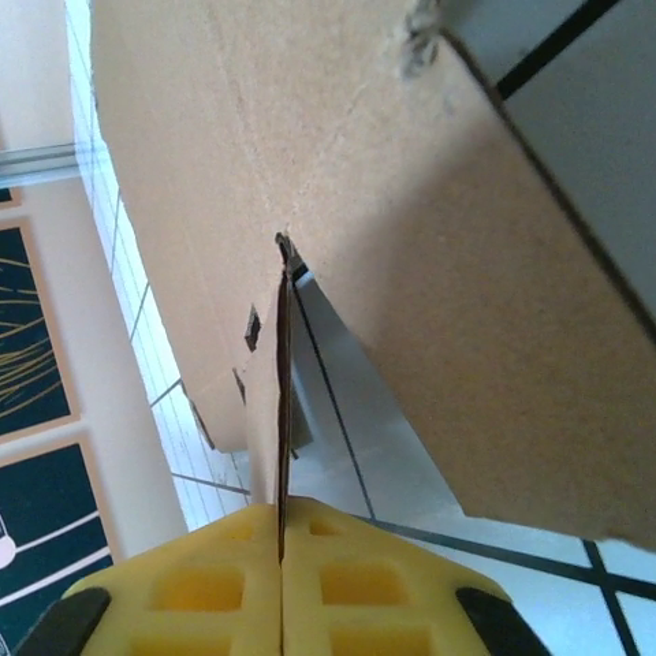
For this image, determine the depth of the cardboard at [606, 433]. (Unit: cm) A rough figure will do. ~10 centimetres.
What side-to-side motion aligns the claw with the cardboard at [606, 433]? (Unit: cm) A rough figure will do. Right by 6 centimetres.
As seen by the hand camera, should the hand move up or down to line up on the cardboard at [606, 433]? Up.
